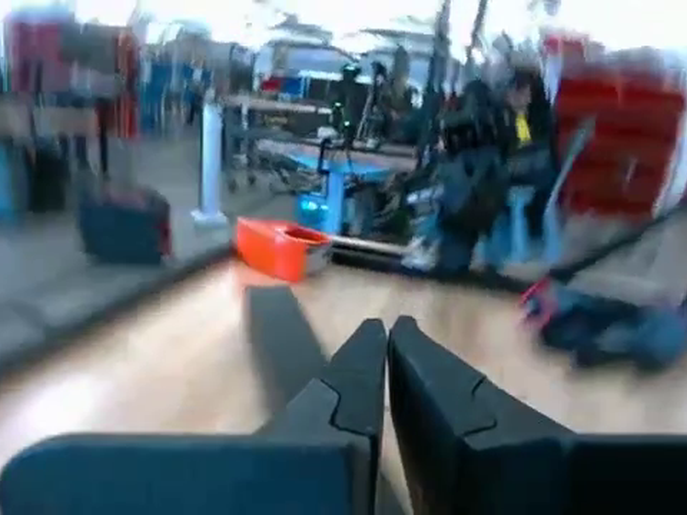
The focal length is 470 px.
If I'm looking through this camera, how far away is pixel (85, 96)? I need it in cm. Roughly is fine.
363
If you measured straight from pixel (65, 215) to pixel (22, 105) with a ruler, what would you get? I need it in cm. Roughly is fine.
89
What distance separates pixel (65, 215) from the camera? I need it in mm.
3803
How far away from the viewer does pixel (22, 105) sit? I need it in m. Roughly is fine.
3.33
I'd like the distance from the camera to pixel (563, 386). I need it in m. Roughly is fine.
0.48
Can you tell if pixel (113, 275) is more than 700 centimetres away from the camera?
No.
